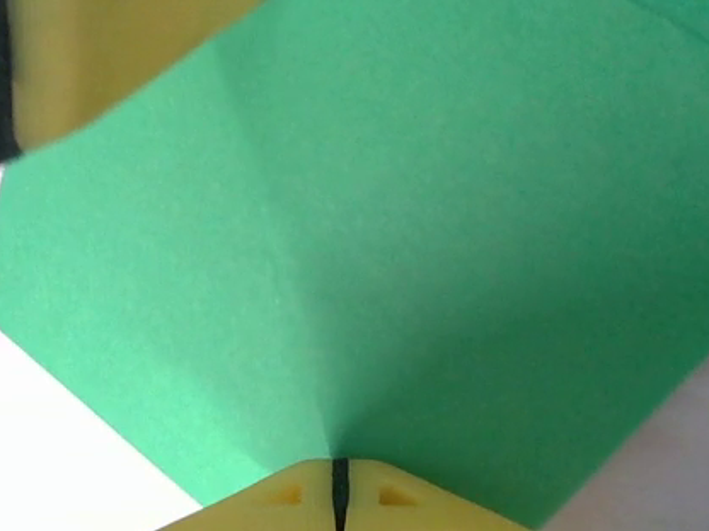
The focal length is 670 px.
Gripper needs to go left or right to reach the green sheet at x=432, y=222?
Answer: right
